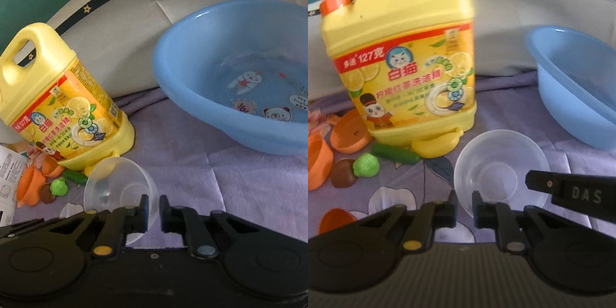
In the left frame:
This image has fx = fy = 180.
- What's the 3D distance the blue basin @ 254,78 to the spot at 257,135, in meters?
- Roughly 0.186 m.
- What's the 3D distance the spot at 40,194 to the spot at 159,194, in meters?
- Roughly 0.261 m.
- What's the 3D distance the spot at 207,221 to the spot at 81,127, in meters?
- Roughly 0.189 m.
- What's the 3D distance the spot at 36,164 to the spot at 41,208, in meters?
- Roughly 0.121 m.
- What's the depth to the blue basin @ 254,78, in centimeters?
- 21.7 cm from the camera.
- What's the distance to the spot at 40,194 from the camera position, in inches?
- Close to 11.8 in.
